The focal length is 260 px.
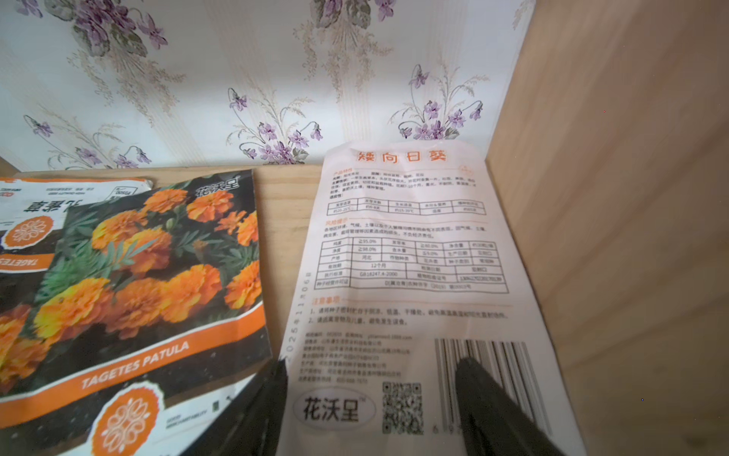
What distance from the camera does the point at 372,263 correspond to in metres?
0.132

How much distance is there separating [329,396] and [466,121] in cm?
37.0

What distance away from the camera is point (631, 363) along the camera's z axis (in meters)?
0.069

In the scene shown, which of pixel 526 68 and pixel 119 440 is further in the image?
pixel 526 68

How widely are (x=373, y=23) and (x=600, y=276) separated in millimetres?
300

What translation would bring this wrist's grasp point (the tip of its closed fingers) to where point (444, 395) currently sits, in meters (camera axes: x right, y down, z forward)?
(0.029, 0.010, 0.003)

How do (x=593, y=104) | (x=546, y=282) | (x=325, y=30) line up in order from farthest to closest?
(x=325, y=30) > (x=546, y=282) > (x=593, y=104)

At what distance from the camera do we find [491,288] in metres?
0.121

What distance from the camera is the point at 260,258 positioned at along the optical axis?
0.467 ft

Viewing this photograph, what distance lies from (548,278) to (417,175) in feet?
0.305

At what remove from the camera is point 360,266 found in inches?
5.19

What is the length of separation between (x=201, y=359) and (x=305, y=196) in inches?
3.82

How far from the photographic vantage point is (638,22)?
0.067 meters

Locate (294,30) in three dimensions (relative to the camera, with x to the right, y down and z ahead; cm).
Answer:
(-7.8, -19.4, 27.1)

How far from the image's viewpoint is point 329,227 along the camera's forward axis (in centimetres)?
14.8

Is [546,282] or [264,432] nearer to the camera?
[264,432]

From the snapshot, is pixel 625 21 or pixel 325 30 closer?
pixel 625 21

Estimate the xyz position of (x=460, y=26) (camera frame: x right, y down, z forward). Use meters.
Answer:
(0.105, -0.209, 0.287)

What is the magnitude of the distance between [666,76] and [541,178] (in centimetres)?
5.2

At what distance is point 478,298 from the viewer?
0.119 metres

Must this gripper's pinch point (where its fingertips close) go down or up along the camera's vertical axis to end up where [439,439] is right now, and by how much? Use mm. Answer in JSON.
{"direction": "down", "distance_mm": 20}

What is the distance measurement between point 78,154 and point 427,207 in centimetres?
46.3

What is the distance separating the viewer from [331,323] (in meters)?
0.117

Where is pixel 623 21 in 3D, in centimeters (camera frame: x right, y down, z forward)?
(7.2, -5.3, 7.1)

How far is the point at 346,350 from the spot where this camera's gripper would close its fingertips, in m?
0.018

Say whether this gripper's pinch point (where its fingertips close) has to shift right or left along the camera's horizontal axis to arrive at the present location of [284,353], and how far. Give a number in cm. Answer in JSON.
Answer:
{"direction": "left", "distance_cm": 3.6}

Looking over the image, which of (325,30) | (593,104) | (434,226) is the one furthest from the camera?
(325,30)
